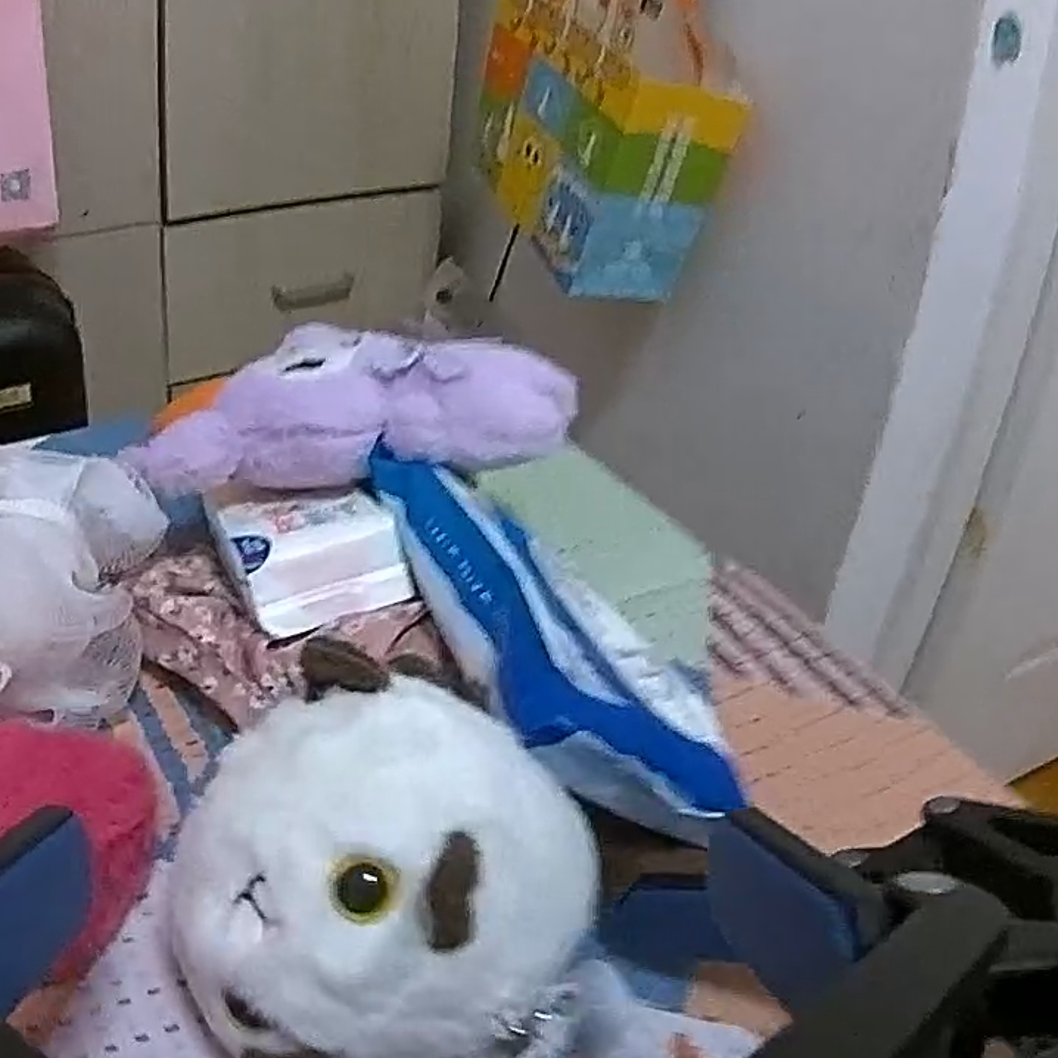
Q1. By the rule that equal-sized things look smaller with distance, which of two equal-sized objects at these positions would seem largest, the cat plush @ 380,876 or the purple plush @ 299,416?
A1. the cat plush

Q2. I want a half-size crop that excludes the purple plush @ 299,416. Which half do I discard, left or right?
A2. left

